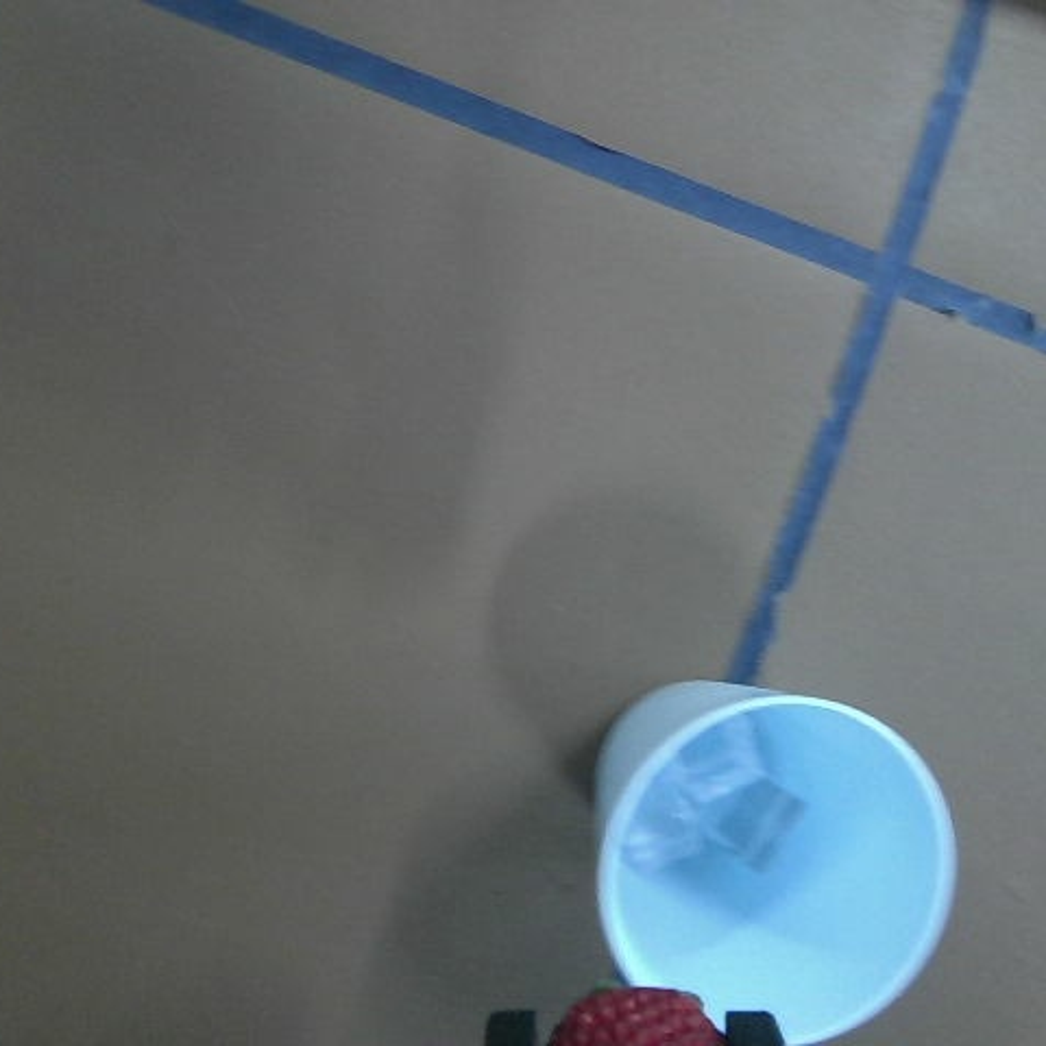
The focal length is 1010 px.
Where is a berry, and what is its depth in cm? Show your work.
Position in the image: (626, 1014)
Opposite edges: (565, 1016), (704, 1016)
Size in the image = 704 - 565 = 139 px
True size ≈ 2.1 cm
Distance = focal length × true size / size in the image = 1010 × 2.1 / 139 = 15.3 cm
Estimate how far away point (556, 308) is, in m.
0.294
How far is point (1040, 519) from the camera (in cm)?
31.1
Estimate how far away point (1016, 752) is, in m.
0.312
